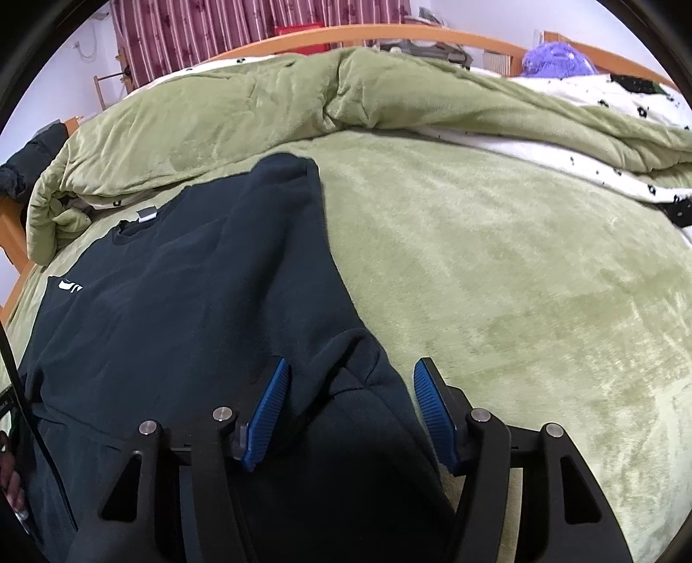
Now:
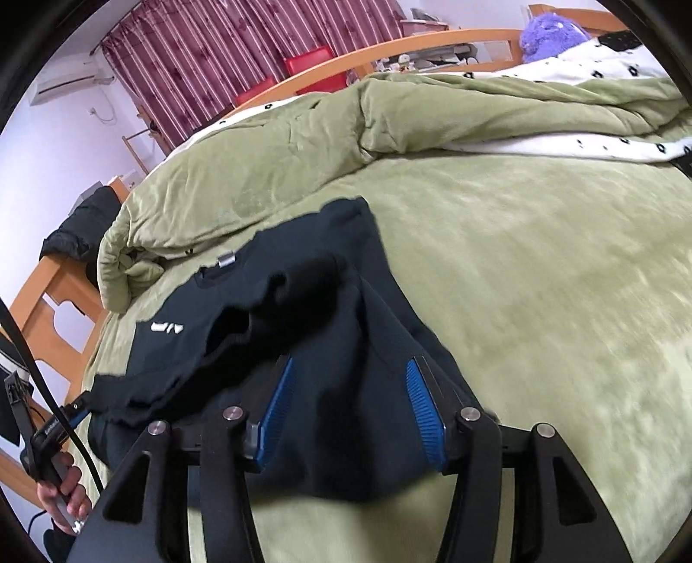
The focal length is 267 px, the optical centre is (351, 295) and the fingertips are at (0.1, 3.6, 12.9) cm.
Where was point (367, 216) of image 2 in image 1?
[313, 180]
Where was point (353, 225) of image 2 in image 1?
[294, 185]
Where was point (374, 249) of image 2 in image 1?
[312, 218]
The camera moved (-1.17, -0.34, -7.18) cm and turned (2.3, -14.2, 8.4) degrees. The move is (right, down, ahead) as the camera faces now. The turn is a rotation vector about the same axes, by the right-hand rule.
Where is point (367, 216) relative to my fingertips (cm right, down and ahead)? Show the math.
In image 1: (313, 180)
Lens distortion: too large to triangulate
Depth by eye ≈ 32.7 cm
Right of the camera ≈ 2.0 cm
Down from the camera ≈ -9.9 cm
Offset = (right, down, depth) − fingertips = (2.0, -9.9, 32.7) − (0.1, 3.6, 12.9) = (1.9, -13.5, 19.8) cm
Between the fingers? no
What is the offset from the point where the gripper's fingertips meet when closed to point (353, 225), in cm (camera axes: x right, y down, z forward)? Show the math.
In image 1: (294, 185)
Lens distortion: too large to triangulate
Depth by eye ≈ 31.0 cm
Right of the camera ≈ 0.2 cm
Down from the camera ≈ -8.3 cm
Offset = (right, down, depth) − fingertips = (0.2, -8.3, 31.0) − (0.1, 3.6, 12.9) = (0.1, -11.9, 18.1) cm
Between the fingers? no
